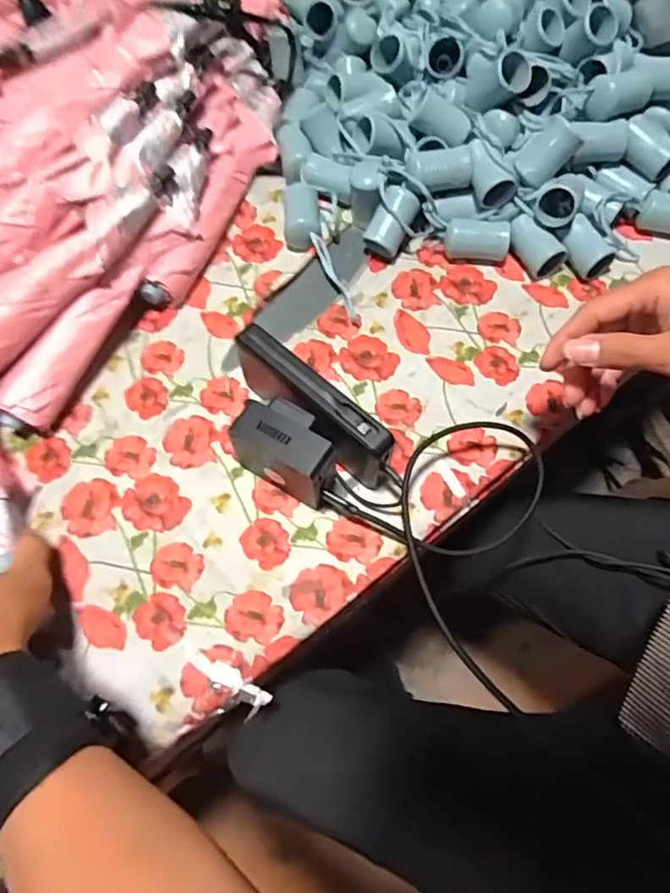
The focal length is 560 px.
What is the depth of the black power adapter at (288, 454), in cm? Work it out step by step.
Endpoints: (234, 421), (331, 480)
Real size: about 9.0 cm
Apparent size = sqrt((331 - 234)^2 + (480 - 421)^2) = 114 px
Distance from the camera = focal length * real size / apparent size = 560 * 9.0 / 114 = 44.2 cm
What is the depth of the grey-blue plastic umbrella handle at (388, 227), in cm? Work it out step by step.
Endpoints: (407, 188), (374, 254)
Real size: about 7.3 cm
Apparent size = sqrt((407 - 374)^2 + (254 - 188)^2) = 74 px
Distance from the camera = focal length * real size / apparent size = 560 * 7.3 / 74 = 55.2 cm
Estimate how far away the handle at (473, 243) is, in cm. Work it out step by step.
Endpoints: (443, 239), (509, 242)
Real size: about 6.6 cm
Apparent size = sqrt((509 - 443)^2 + (242 - 239)^2) = 66 px
Distance from the camera = focal length * real size / apparent size = 560 * 6.6 / 66 = 56.0 cm
